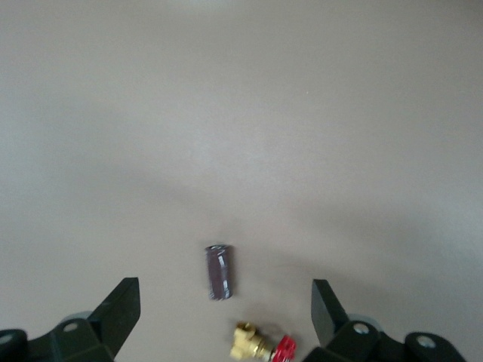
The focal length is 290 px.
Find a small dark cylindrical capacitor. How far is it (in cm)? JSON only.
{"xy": [219, 271], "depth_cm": 34.8}
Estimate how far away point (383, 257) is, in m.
0.329
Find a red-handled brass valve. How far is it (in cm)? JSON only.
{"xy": [265, 347], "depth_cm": 33.6}
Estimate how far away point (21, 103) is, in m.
0.442
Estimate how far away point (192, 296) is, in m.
0.381
